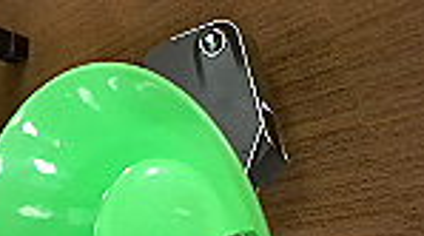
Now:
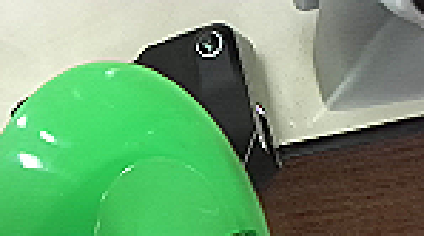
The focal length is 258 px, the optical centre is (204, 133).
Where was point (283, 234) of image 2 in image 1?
[292, 227]
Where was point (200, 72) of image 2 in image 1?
[204, 70]
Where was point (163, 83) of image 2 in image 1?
[165, 84]
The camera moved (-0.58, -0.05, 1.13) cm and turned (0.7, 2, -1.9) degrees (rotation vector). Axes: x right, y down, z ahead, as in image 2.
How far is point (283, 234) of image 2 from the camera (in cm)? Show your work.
In image 1: (292, 227)
Lens distortion: small
Without the rotation = (292, 227) rotated by (-0.7, -2, 1.9) degrees = (279, 232)
Shift in x = 279 - 283 = -4 px, too small to triangulate
Depth ≈ 75.1 cm
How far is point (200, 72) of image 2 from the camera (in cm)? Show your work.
In image 1: (204, 70)
Lens distortion: small
Without the rotation = (204, 70) rotated by (-0.7, -2, 1.9) degrees = (197, 73)
Shift in x = 197 - 200 = -3 px, too small to triangulate
Depth ≈ 52.6 cm
